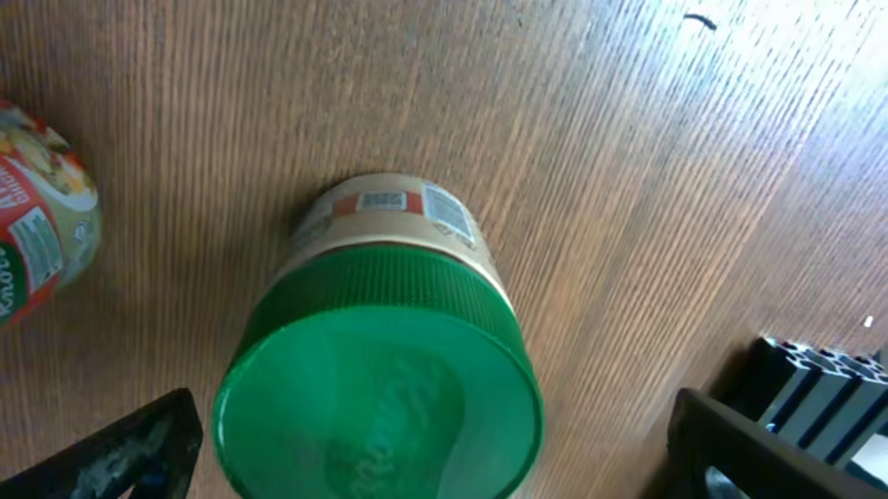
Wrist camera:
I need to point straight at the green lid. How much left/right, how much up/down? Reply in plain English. Jog 1.1 centimeters to the left and 0.9 centimeters up.
